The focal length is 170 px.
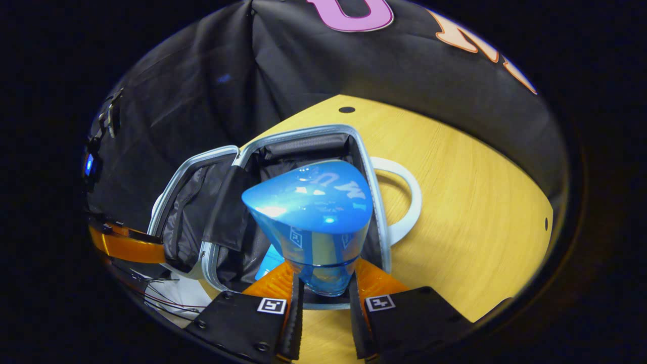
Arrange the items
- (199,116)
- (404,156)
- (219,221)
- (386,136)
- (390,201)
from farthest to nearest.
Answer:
(199,116)
(386,136)
(404,156)
(390,201)
(219,221)

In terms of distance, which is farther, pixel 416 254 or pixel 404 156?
pixel 404 156

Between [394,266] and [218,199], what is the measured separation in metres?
0.276

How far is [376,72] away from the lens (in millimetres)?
387

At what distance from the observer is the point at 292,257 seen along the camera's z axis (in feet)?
0.224

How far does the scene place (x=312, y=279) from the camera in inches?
3.29

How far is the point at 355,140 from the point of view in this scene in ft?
0.885

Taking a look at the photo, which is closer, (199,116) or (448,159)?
(448,159)

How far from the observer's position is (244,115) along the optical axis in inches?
28.26

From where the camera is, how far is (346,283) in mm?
95

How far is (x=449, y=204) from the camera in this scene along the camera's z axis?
0.229m

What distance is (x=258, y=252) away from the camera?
21.0 cm

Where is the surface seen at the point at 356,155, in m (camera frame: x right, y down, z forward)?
(0.055, -0.059, 0.263)

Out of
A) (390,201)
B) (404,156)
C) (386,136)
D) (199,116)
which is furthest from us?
(199,116)

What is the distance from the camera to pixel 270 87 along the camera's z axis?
0.698 m

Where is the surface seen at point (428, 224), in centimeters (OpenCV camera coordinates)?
(17.1, 6.9, 21.7)

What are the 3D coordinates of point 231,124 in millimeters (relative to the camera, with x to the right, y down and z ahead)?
(-486, -373, 706)

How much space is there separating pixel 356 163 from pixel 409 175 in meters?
0.088

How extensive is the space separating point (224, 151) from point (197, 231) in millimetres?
200

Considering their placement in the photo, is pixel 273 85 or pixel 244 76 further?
pixel 273 85

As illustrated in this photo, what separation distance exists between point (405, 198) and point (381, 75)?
455 mm

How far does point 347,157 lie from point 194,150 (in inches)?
29.81

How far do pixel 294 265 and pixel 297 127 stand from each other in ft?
1.560
